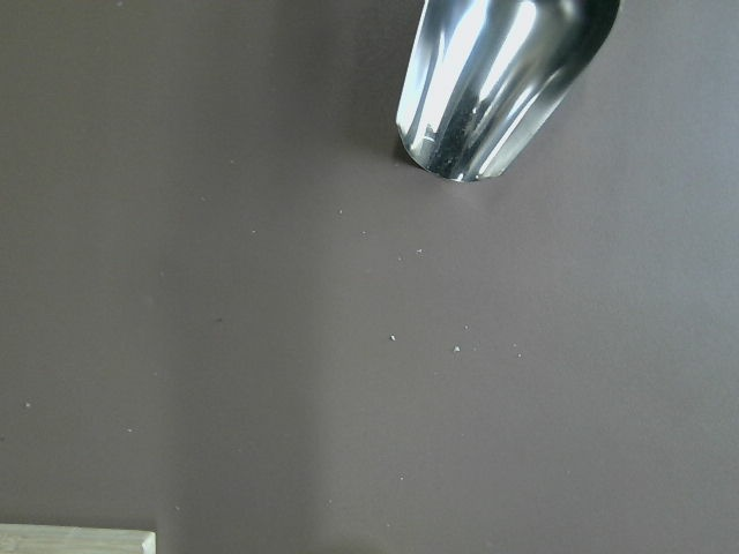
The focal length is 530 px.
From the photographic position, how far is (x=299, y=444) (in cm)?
32.9

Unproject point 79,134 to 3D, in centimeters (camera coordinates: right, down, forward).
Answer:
(-17.6, -8.5, 32.1)

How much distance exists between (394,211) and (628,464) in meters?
0.211

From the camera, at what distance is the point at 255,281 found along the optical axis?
1.064ft

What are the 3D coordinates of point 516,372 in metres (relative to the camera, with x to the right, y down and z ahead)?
(0.089, 0.059, 0.325)

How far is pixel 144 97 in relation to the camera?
1.049ft

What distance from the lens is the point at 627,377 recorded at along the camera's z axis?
12.78 inches

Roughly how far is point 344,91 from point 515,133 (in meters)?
0.104

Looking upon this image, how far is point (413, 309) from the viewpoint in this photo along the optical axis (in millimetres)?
324

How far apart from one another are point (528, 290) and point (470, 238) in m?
0.047

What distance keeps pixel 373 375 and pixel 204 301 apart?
0.112 metres

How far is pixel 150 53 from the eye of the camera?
1.045 feet

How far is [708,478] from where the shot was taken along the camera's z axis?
1.073 ft

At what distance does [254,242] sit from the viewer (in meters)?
0.323

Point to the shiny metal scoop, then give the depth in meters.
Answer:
[497, 81], 0.302 meters
